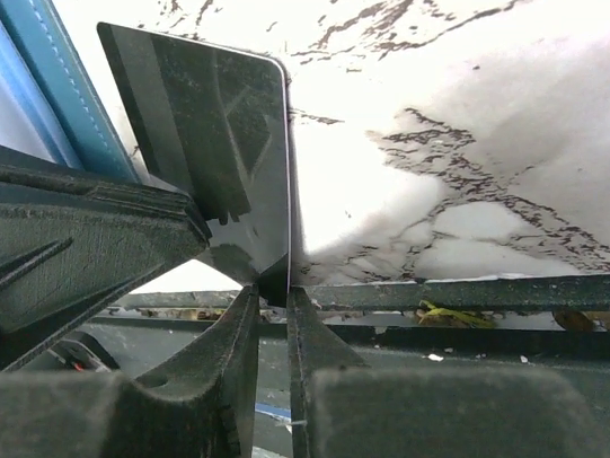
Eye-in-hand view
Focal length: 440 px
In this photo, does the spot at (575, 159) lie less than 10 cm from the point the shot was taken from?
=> yes
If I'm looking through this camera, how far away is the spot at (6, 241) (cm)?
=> 11.4
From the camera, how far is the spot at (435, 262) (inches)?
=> 4.2
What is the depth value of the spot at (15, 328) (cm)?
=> 13.0
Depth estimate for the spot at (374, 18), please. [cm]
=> 7.5
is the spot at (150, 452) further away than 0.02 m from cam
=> yes
